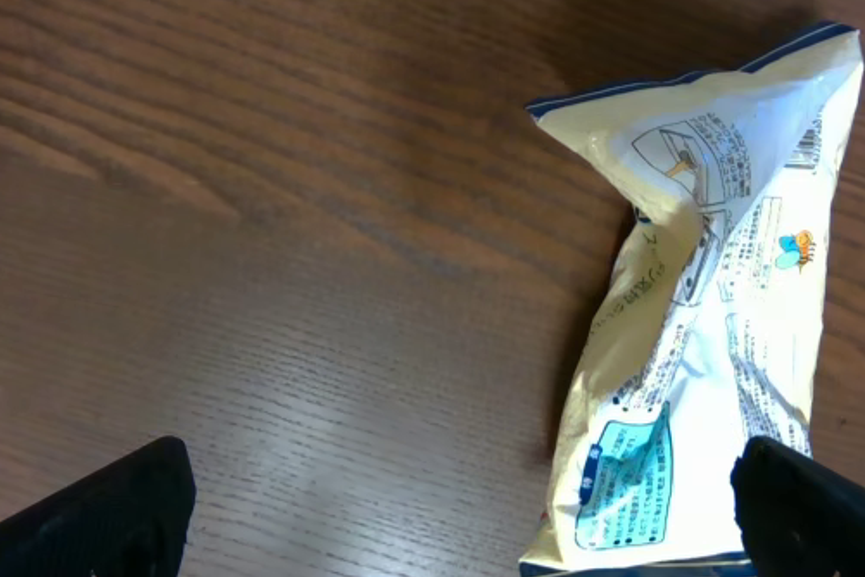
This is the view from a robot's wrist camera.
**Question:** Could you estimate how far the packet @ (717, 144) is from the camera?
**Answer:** 17.0 centimeters

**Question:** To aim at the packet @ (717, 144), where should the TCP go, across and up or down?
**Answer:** right by 8.0 centimeters / up by 3.2 centimeters

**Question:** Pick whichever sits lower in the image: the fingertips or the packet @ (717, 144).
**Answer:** the fingertips

